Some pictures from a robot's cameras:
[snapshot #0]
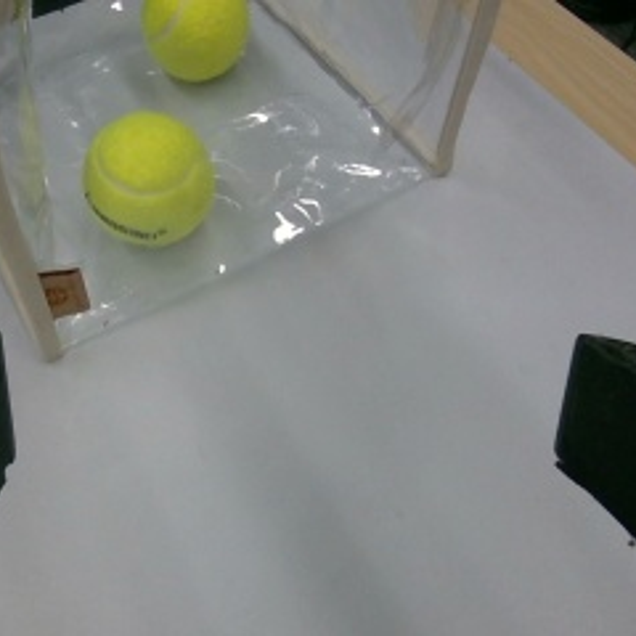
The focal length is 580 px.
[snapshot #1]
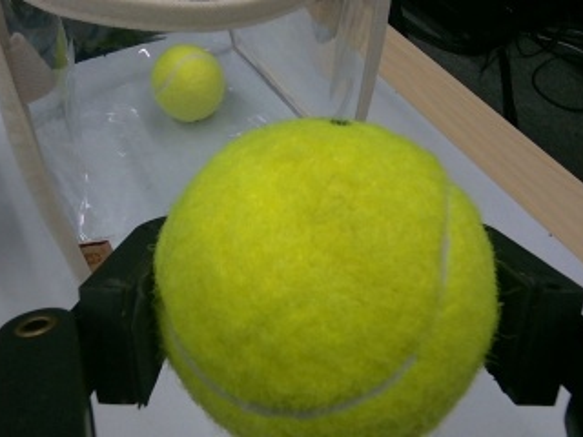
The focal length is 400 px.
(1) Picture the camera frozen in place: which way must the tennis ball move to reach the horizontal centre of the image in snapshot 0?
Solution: right
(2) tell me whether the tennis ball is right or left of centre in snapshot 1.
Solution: left
